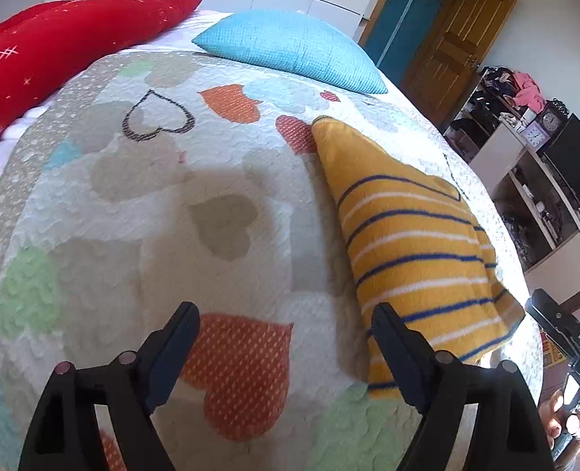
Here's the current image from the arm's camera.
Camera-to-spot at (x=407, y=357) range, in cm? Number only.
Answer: 7.4
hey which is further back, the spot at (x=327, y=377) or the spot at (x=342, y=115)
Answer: spot at (x=342, y=115)
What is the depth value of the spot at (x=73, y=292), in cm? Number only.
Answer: 13.9
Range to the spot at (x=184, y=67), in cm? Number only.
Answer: 35.3
